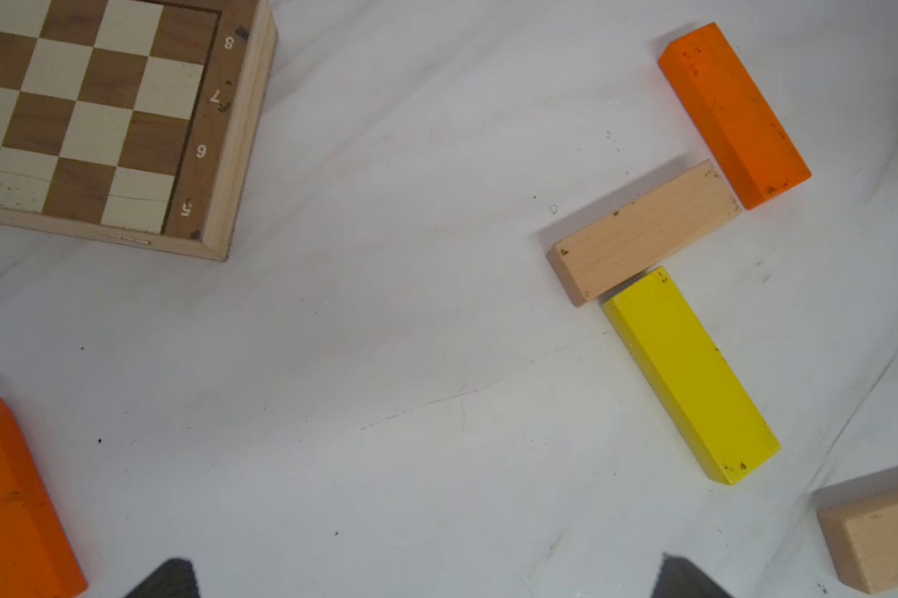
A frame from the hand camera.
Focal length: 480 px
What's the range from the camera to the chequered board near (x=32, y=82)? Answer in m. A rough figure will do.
0.21m

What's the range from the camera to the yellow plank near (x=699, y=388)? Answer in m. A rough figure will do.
0.21m

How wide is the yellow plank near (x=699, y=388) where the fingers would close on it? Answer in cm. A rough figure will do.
3cm

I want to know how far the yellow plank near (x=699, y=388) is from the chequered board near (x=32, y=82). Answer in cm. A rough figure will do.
32cm

